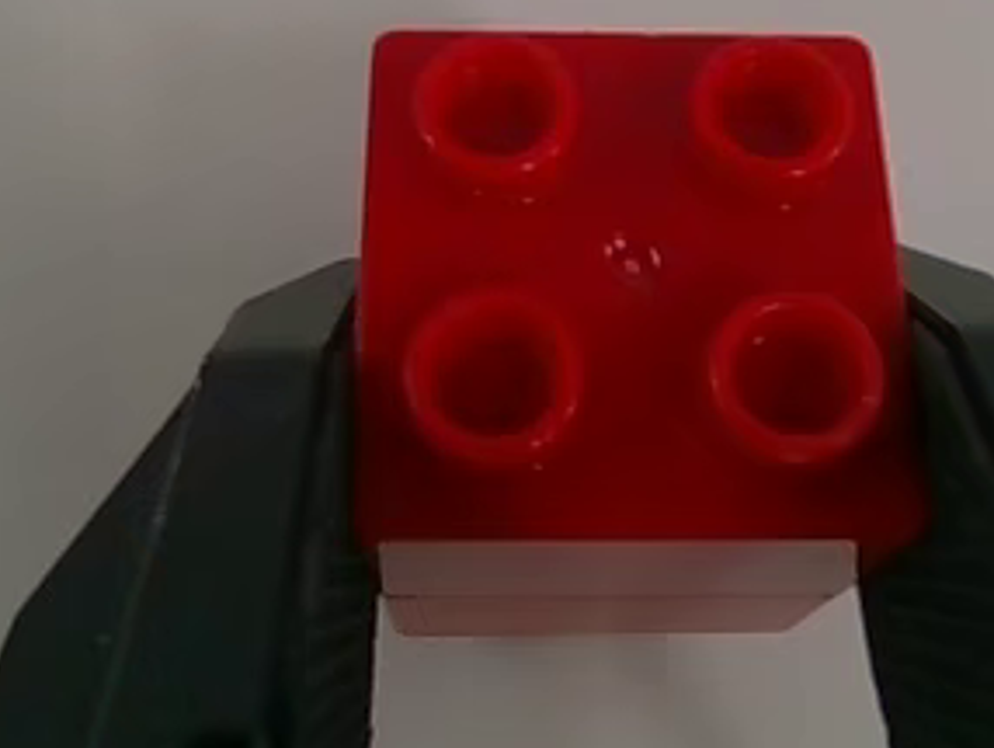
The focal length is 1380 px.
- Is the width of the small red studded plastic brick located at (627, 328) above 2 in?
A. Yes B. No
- B
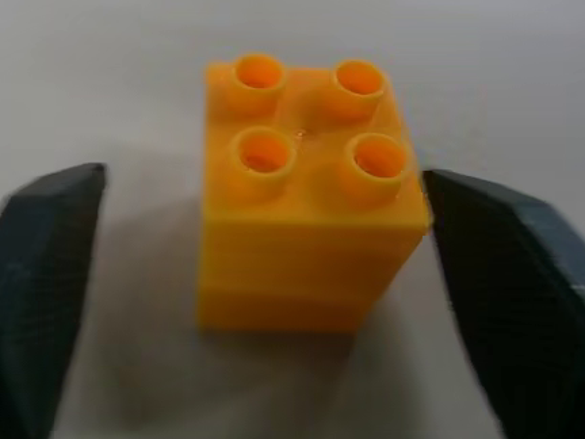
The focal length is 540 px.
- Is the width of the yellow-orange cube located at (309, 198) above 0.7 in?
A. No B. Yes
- B
